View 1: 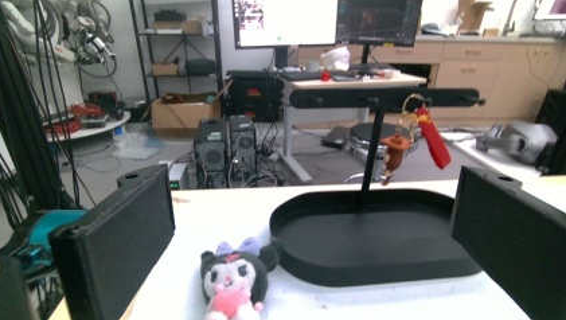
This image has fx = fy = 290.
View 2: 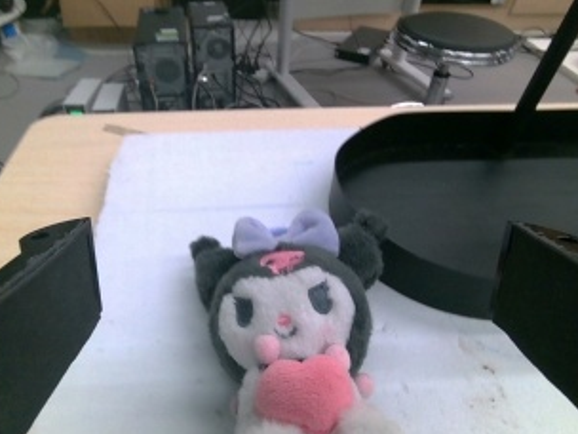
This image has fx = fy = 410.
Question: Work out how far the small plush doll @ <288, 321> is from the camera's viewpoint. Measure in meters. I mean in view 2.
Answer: Estimated at 0.15 m.

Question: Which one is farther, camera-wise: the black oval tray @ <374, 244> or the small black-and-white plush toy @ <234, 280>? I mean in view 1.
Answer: The black oval tray, it's more distant.

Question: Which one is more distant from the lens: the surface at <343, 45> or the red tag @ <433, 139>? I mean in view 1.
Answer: The surface at <343, 45>, by depth.

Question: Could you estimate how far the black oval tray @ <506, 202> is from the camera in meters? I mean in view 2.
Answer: 0.29 m or so.

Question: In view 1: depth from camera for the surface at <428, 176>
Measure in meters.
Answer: 1.97 m, roughly.

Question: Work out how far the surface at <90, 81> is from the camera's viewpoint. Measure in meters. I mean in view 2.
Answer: That's 1.46 m.

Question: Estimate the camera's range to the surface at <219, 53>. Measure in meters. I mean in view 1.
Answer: I'd say 2.68 m.

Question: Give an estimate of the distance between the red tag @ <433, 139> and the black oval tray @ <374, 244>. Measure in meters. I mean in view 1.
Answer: 0.16 m

